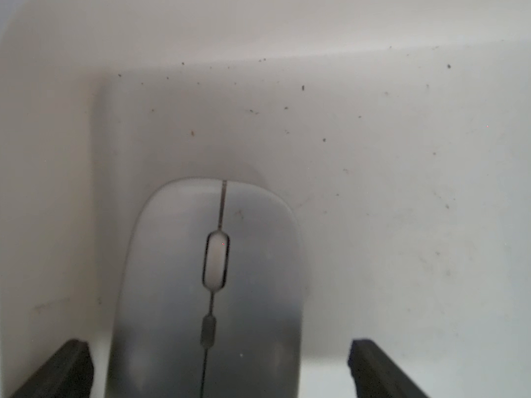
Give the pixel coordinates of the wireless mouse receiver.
The camera can't see the wireless mouse receiver from here.

